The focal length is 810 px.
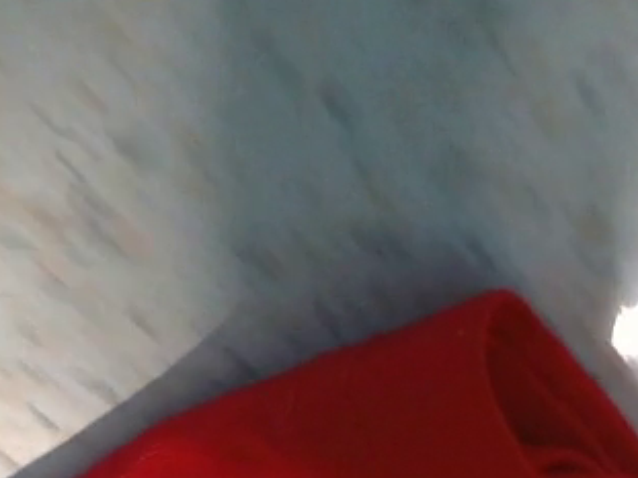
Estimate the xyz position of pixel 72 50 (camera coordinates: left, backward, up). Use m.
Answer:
(0.021, -0.072, 0.016)

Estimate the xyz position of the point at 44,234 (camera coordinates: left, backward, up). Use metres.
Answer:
(0.027, -0.082, 0.000)

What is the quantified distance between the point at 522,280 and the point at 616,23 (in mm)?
26

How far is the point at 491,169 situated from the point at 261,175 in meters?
0.021

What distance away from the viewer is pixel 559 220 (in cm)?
7.3

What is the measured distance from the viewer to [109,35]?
7.0 centimetres

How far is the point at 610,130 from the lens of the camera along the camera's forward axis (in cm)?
6.7

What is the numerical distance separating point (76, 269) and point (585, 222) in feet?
0.166

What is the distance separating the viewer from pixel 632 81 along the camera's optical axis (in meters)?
0.065

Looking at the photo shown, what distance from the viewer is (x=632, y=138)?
0.221ft

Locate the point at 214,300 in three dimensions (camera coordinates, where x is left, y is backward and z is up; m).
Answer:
(0.010, -0.084, -0.006)

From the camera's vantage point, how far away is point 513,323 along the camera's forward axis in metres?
0.077

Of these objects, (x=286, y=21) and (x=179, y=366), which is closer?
(x=286, y=21)

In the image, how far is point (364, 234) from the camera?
77 mm

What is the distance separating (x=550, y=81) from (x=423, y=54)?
0.43 inches

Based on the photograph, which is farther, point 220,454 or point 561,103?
point 220,454

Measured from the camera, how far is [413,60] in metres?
0.067

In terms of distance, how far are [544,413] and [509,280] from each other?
0.014m

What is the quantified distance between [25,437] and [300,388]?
1.45 inches

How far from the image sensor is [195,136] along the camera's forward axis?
7.4 cm
